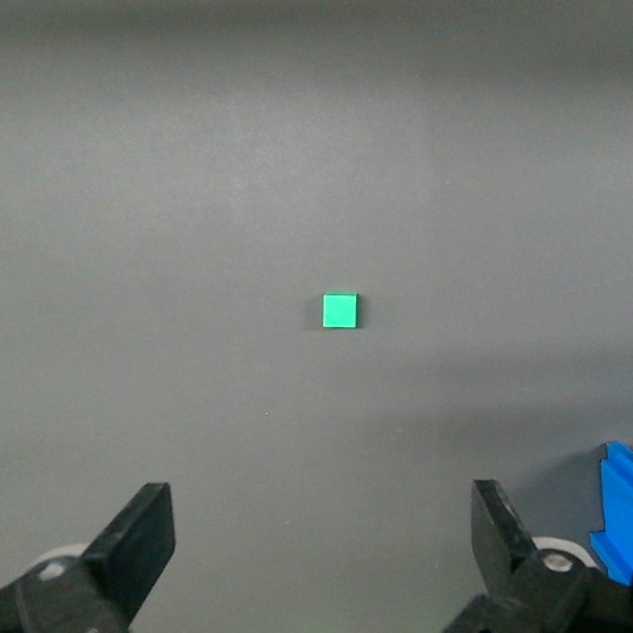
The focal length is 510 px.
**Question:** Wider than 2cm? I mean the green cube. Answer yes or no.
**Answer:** Yes.

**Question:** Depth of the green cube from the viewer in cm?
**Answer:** 55.7

